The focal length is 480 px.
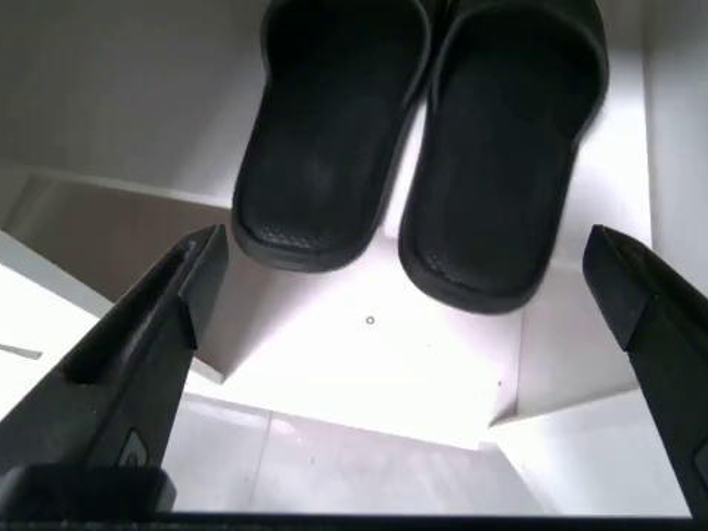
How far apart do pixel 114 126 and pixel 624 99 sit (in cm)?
26.1

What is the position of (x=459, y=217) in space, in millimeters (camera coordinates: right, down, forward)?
(45, -20, 201)

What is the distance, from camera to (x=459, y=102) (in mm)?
210

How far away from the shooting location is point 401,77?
21.9cm

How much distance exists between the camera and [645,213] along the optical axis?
21.5 centimetres

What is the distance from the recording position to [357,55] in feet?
0.73

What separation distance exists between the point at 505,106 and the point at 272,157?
0.11m

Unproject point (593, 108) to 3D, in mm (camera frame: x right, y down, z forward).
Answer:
(104, -68, 203)

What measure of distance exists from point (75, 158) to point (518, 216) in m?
0.22

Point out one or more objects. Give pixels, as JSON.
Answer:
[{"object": "slippers", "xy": [335, 133]}]

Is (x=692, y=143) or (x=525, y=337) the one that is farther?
(x=525, y=337)

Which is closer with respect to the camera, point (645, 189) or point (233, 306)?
point (645, 189)

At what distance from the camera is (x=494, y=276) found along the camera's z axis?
0.637 ft

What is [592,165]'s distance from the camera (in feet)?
0.74

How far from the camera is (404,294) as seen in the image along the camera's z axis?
0.40 meters

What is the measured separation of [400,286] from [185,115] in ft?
0.71

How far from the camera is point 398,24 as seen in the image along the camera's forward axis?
0.22 metres
